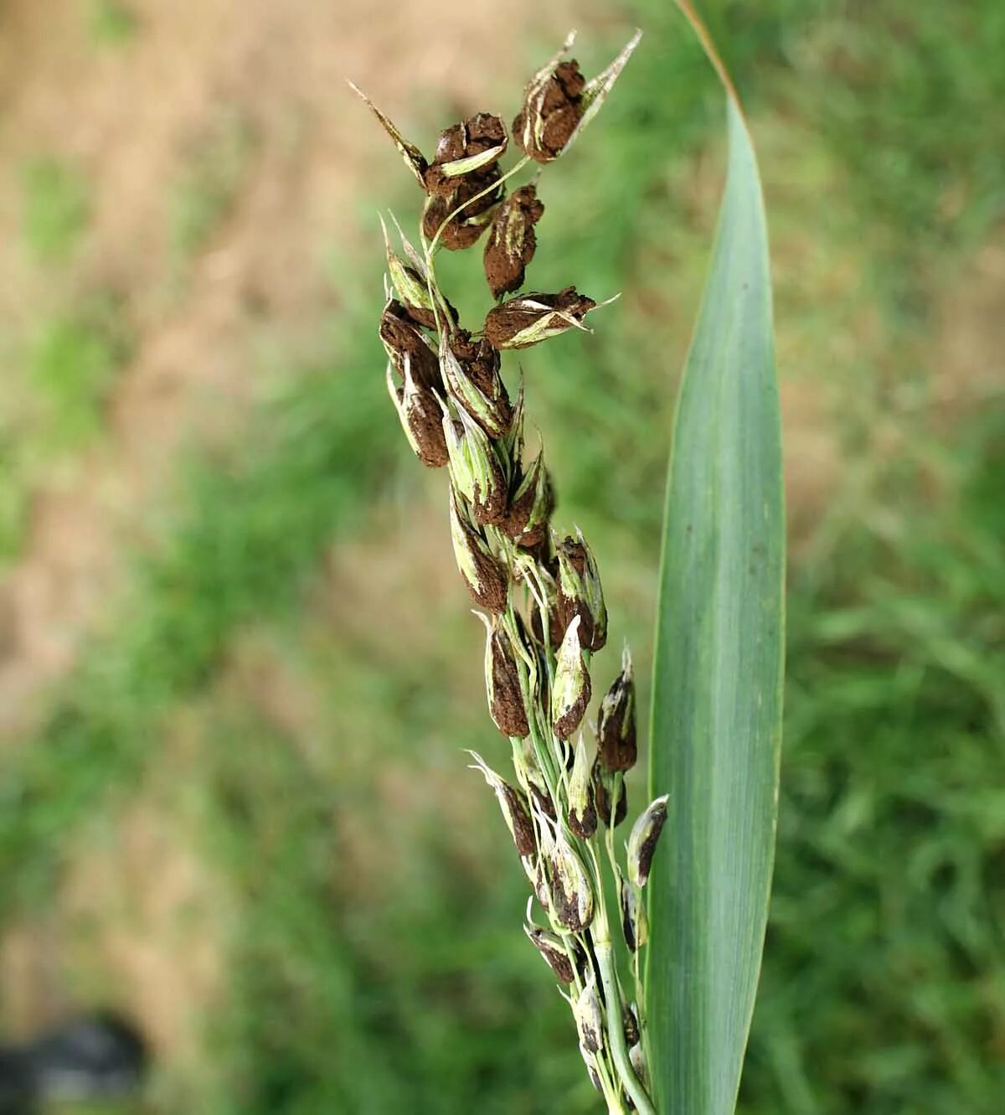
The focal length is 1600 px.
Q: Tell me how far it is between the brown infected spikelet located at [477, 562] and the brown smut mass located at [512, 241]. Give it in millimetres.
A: Approximately 31 millimetres.
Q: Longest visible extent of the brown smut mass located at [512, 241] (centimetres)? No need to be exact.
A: Approximately 1 centimetre.
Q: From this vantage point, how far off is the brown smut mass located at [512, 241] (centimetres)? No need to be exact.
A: Approximately 16 centimetres.
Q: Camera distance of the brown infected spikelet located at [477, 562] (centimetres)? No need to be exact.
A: Approximately 15 centimetres.
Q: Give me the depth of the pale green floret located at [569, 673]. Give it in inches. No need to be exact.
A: Approximately 6 inches.
